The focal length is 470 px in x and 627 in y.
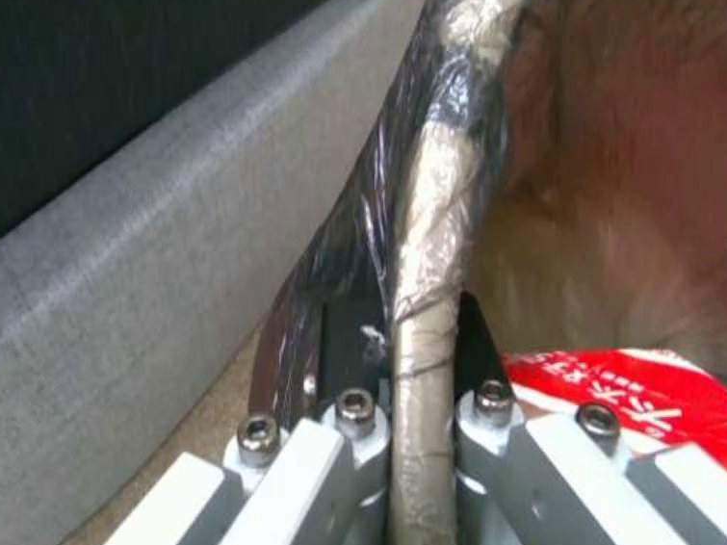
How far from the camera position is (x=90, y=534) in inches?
13.25

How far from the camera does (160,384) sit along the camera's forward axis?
346 mm

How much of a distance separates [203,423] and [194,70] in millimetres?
216

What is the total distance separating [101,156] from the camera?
10.88 inches

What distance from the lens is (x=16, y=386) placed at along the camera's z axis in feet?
0.798

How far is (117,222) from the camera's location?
26.8cm

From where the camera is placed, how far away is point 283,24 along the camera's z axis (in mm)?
360

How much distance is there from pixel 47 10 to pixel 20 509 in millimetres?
231

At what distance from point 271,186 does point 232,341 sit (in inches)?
4.46

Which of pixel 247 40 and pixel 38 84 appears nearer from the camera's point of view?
pixel 38 84

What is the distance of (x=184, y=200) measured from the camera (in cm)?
29.6

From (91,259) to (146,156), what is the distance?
63 mm

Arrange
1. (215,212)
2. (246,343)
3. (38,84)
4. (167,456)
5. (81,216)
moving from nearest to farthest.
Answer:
(38,84) < (81,216) < (215,212) < (167,456) < (246,343)

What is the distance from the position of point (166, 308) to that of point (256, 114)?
0.121m

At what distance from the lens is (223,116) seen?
31.9 centimetres

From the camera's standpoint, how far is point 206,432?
0.385 meters

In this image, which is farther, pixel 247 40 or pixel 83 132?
pixel 247 40

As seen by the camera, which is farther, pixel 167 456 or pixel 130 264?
pixel 167 456

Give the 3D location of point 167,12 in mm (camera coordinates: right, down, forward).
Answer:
(-117, -116, 272)

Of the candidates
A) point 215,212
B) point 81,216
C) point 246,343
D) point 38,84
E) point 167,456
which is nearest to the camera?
point 38,84

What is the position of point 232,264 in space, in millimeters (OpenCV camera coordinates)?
(-105, -5, 367)

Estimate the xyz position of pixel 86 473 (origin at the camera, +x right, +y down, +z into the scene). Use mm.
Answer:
(-198, 107, 315)

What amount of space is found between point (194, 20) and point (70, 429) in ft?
0.698
